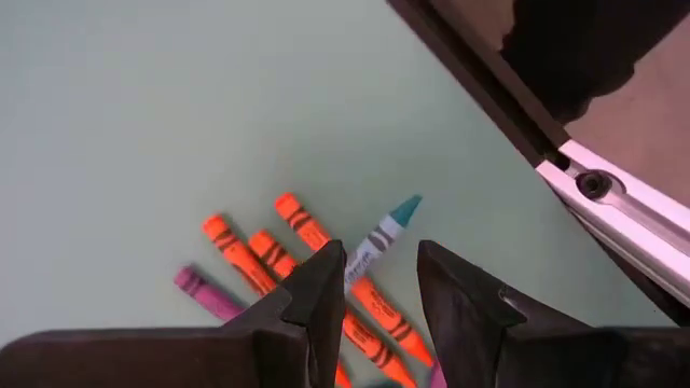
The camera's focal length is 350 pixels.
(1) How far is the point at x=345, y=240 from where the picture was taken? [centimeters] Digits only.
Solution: 14.3
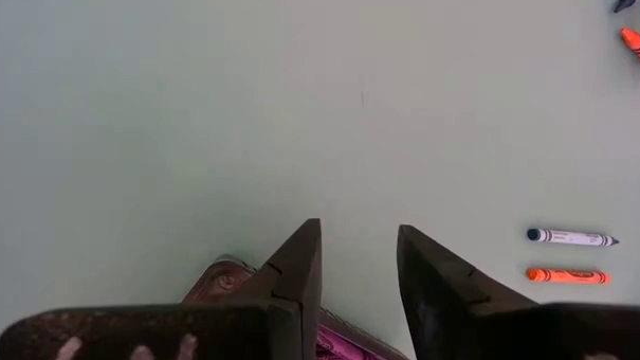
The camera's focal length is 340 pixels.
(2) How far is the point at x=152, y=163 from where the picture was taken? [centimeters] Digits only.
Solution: 16.2
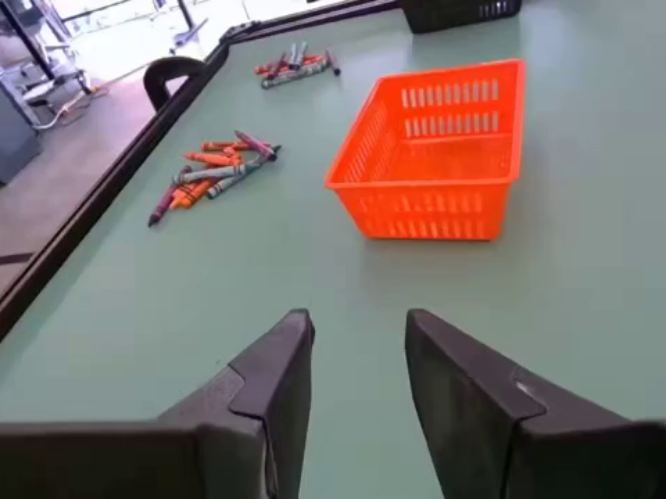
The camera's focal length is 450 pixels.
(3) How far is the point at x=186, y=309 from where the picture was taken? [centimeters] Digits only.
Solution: 32.6
